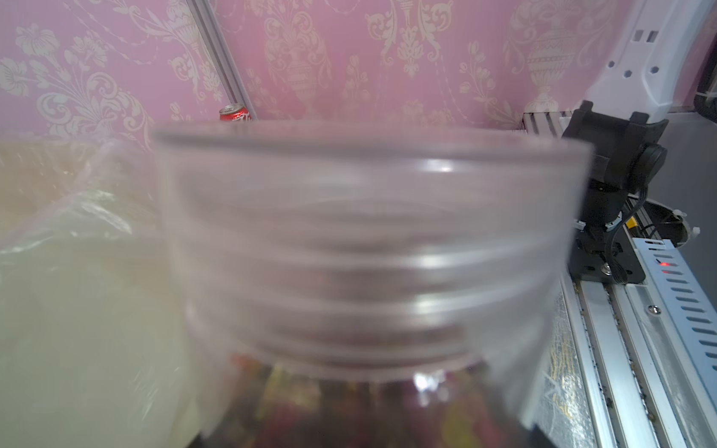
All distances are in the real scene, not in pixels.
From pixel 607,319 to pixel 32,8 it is 86 cm.
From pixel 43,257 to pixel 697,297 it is 51 cm.
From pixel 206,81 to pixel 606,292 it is 88 cm.
